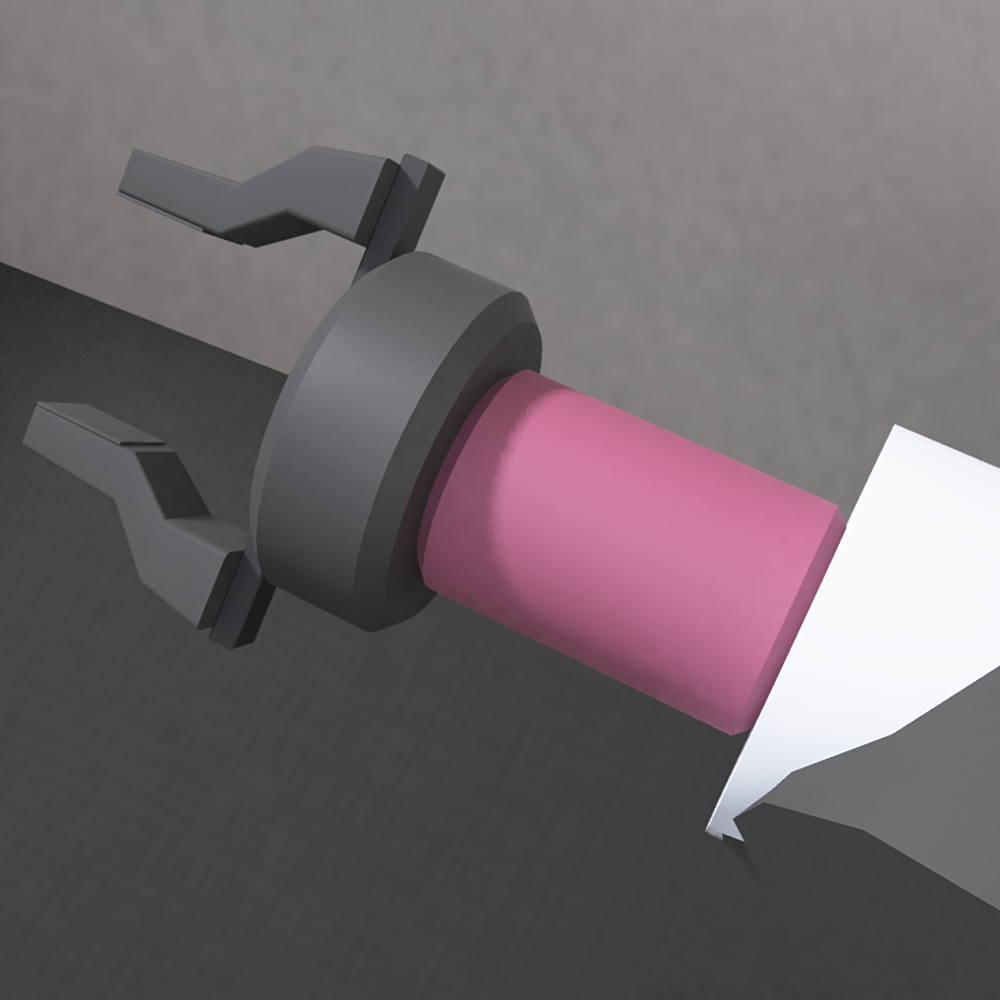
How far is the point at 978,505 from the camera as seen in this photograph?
0.231 meters

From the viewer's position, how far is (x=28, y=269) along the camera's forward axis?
1.866 ft

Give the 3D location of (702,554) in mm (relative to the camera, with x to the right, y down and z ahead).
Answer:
(35, 9, 243)

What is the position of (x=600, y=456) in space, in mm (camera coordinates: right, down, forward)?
(18, -8, 251)

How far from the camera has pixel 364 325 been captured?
249 mm

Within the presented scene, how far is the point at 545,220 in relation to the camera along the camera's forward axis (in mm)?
398

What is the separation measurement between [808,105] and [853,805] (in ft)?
0.585

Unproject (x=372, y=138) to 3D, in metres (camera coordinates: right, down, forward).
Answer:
(-0.036, -0.103, 0.403)

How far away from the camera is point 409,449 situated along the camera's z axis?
243 millimetres

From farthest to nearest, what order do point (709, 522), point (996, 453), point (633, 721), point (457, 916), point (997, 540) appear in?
point (633, 721) > point (457, 916) > point (996, 453) > point (709, 522) > point (997, 540)

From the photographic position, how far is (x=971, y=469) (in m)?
0.239

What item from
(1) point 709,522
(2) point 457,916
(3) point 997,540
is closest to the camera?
(3) point 997,540

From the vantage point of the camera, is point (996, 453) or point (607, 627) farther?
point (996, 453)

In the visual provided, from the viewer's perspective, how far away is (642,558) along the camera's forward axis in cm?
24.5

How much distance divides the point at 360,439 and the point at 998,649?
0.109m

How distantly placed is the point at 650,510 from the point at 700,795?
228mm

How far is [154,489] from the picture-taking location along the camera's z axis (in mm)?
284

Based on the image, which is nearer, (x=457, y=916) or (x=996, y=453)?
(x=996, y=453)

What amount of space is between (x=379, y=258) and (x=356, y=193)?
0.044 feet

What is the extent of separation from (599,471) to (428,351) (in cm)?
3.7

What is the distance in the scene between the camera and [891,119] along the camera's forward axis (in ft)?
1.036

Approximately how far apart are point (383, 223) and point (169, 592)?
84mm

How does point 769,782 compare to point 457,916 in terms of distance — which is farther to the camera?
point 457,916
